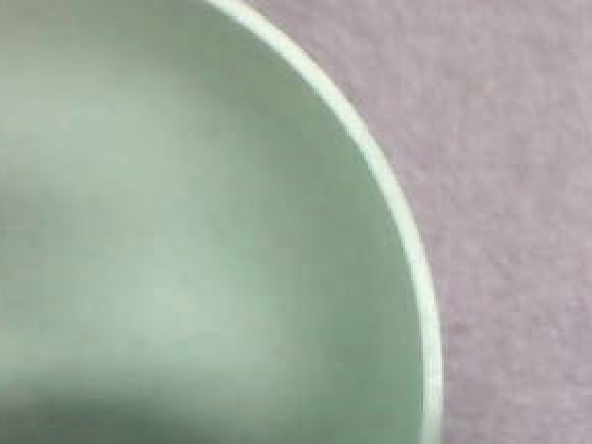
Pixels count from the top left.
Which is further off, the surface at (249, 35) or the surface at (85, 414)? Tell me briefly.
The surface at (85, 414).

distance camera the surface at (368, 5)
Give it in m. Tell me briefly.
I'd say 0.291 meters.

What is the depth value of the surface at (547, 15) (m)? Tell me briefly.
Depth: 0.284 meters.

